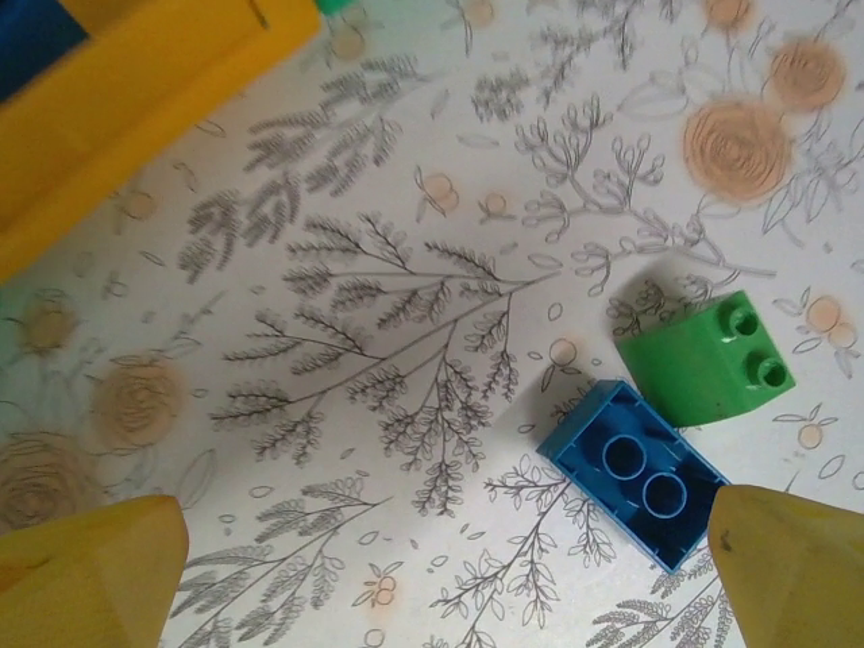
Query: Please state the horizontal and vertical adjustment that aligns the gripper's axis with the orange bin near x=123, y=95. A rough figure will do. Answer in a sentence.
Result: Centering the claw on the orange bin near x=123, y=95 means moving it 8 cm left and 7 cm up.
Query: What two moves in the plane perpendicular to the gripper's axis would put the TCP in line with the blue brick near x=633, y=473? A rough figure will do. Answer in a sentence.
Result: In the end effector's frame, pointing the fingers straight at the blue brick near x=633, y=473 calls for a shift of 6 cm right and 3 cm down.
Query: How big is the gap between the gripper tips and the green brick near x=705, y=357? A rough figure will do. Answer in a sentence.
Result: The green brick near x=705, y=357 sits 10 cm from the gripper's fingertips.
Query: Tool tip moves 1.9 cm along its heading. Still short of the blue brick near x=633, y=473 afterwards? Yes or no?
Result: Yes
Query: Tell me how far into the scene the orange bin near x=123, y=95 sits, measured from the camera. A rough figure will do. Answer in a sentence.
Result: The distance from the camera to the orange bin near x=123, y=95 comes out to 14 cm.
